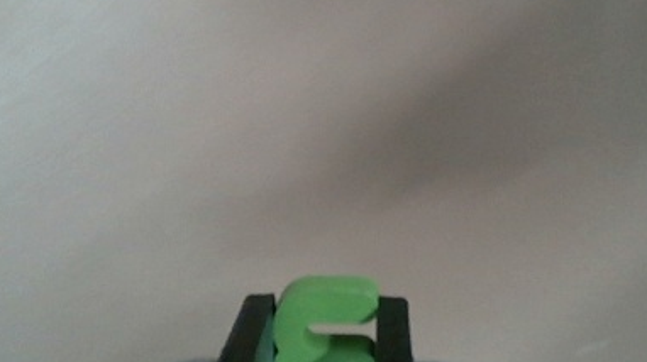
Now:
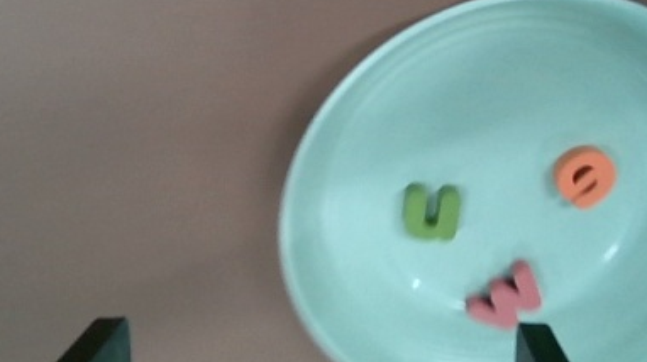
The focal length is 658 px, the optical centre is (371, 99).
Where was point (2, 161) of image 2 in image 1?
[423, 89]
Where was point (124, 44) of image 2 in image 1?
out of view
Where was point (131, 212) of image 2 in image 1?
[562, 114]
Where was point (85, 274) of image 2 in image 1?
[521, 204]
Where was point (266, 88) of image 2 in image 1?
out of view
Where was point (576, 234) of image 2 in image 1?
out of view
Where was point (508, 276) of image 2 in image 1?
out of view
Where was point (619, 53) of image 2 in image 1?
out of view
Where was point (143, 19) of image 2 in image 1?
out of view
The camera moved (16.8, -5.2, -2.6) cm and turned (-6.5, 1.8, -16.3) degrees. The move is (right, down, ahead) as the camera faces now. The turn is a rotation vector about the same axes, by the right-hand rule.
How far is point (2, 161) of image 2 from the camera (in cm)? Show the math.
In image 1: (423, 89)
Lens distortion: small
Without the rotation = (423, 89) rotated by (6.5, -1.8, 16.3) degrees = (414, 27)
Shift in x = 414 - 2 = 412 px
Pixels from centre = 414 - 371 = 43 px
Depth = (focal length × move right - pixels from centre × move ahead) / shift = (658 × 16.8 - 43 × (-2.6)) / 412 = (11054.4 - (-111.8)) / 412 = 11166.2 / 412 = 27.1 cm
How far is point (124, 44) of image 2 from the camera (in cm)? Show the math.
In image 1: out of view, so can't triangulate
Estimated depth ≈ 25.5 cm
